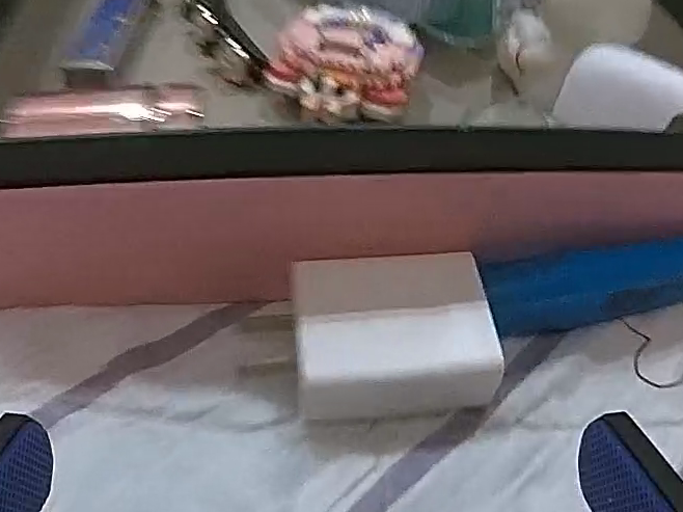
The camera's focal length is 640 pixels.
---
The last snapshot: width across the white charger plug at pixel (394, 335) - 0.050 m
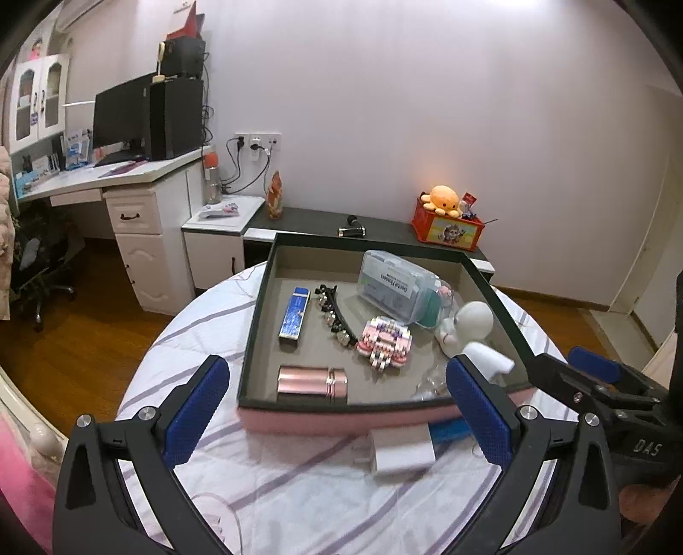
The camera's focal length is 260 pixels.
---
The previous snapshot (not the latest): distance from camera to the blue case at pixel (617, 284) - 0.168 m
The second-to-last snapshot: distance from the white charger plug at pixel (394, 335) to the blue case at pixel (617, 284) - 0.070 m
